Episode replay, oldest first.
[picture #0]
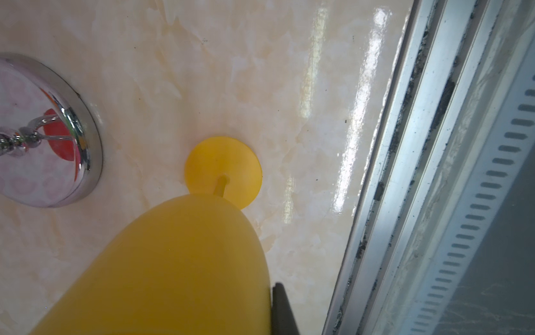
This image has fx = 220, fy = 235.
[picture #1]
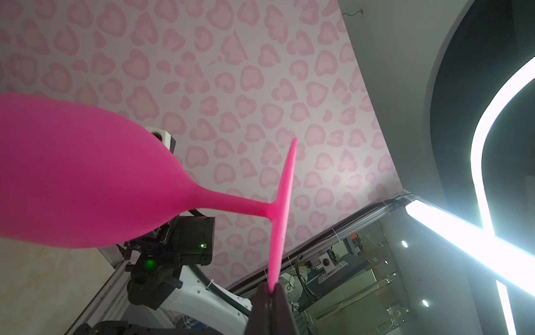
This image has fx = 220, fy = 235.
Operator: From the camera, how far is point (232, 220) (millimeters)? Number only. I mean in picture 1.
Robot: 731
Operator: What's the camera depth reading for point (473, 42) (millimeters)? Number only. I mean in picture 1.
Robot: 1653
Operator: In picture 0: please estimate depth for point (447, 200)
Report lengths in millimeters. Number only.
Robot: 212
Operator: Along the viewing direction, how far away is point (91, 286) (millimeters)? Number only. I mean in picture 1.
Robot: 559
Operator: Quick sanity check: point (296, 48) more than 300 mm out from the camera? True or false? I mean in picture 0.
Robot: false
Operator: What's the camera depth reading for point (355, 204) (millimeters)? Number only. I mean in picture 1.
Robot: 760
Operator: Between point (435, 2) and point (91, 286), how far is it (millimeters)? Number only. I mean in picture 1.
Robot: 2268
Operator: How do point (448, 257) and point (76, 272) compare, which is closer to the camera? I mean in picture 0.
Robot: point (448, 257)
